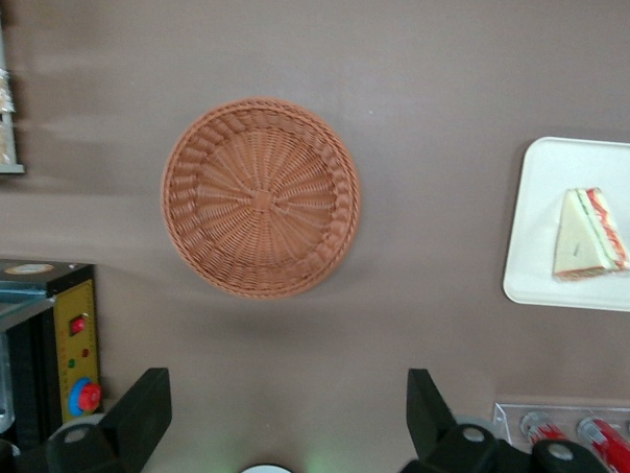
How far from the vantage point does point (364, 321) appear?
0.677 meters

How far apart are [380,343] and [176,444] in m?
0.414

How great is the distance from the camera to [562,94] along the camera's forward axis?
1.991 ft

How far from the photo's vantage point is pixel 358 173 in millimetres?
636

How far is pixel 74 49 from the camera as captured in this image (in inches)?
24.41

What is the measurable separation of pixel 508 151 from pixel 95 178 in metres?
0.653

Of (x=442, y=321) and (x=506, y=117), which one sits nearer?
(x=506, y=117)

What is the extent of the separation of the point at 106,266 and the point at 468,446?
69.4 centimetres

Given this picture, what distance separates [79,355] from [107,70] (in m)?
0.443

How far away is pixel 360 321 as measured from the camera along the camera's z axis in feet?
2.222

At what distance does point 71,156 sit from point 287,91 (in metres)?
0.357

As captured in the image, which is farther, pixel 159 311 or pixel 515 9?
pixel 159 311

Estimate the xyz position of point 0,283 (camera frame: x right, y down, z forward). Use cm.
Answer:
(-43.0, 6.4, 55.6)

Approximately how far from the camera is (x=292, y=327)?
26.88 inches

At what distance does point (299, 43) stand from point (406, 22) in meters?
0.160

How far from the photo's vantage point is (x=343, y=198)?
1.999ft

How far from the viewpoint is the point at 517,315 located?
2.189 ft

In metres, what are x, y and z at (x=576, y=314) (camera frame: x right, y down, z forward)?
(0.438, 0.131, 0.664)

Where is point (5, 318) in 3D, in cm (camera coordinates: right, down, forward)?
(-37.0, 9.9, 48.5)

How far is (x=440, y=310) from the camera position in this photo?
67.0 cm

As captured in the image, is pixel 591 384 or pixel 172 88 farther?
pixel 591 384
